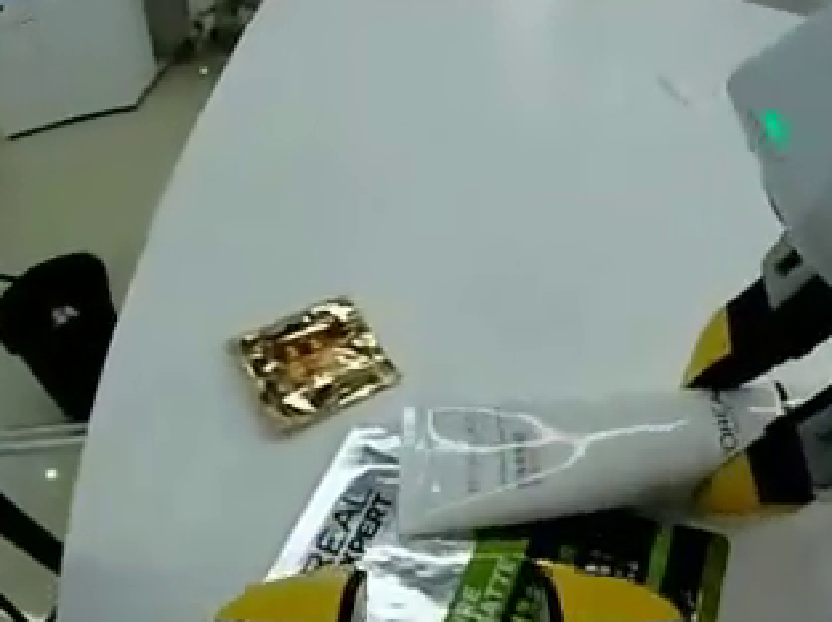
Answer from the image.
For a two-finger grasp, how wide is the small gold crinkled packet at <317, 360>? 2.4in
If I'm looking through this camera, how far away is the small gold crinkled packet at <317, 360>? 9.9in
